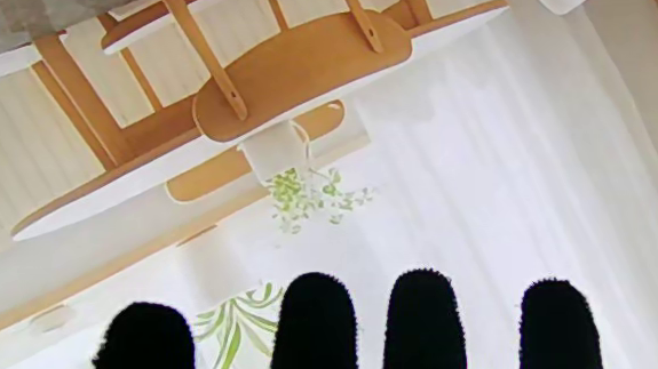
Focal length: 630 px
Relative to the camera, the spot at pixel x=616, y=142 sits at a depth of 50.9 centimeters.
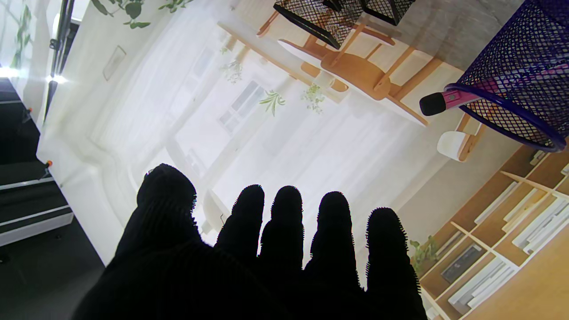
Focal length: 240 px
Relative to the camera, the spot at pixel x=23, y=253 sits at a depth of 237.2 centimeters.
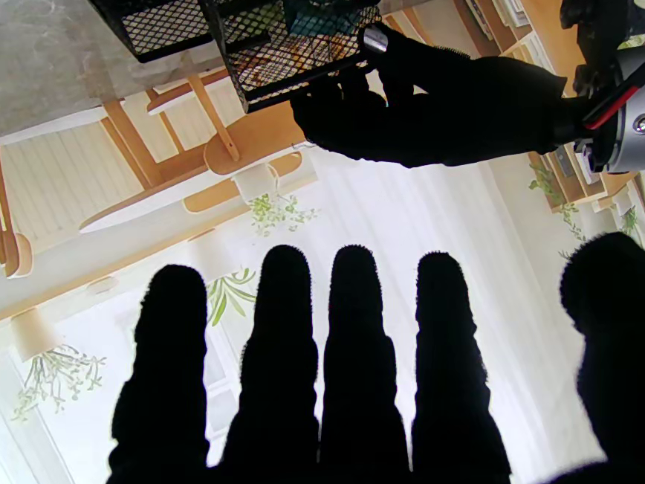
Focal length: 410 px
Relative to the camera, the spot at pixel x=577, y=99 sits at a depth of 22.8 centimeters.
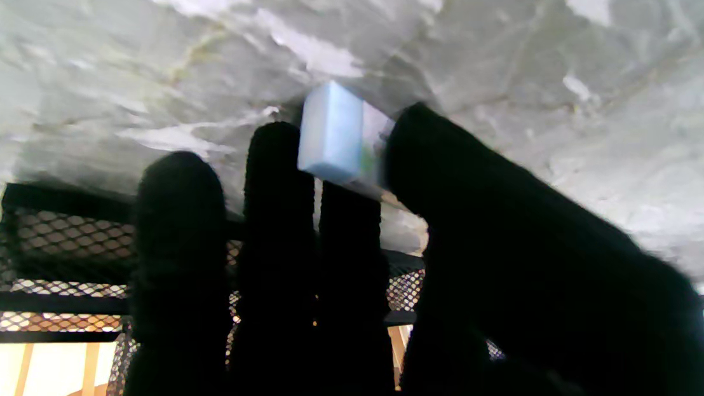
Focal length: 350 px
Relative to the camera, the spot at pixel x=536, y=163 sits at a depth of 12.5 centimeters.
